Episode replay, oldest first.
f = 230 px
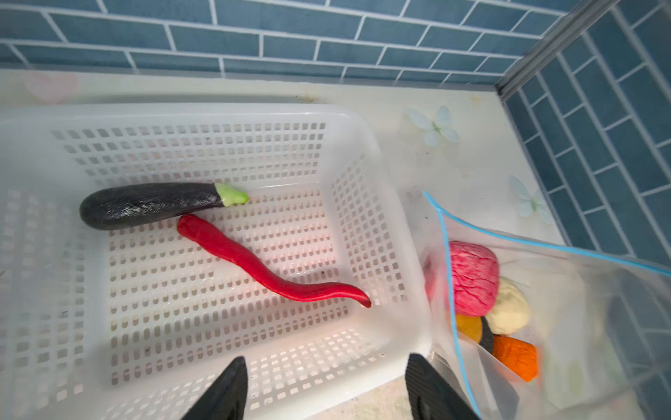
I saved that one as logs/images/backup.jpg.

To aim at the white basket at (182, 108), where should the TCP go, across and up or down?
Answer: 5.2 inches left and 3.3 inches up.
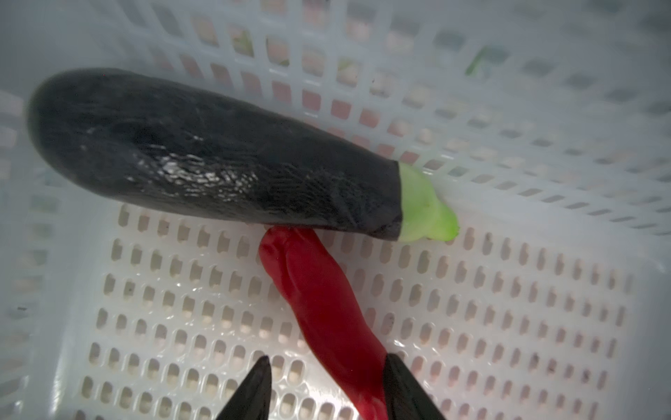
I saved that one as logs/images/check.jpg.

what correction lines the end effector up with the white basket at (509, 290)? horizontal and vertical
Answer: 3.7 inches right and 0.3 inches up.
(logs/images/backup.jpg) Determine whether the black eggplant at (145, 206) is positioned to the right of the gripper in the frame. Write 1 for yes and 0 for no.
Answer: 0
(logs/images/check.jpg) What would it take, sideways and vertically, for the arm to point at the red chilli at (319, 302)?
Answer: 0.1 inches left and 0.7 inches up.
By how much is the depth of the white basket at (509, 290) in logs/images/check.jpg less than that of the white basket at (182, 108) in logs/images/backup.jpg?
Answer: 4.0 inches.
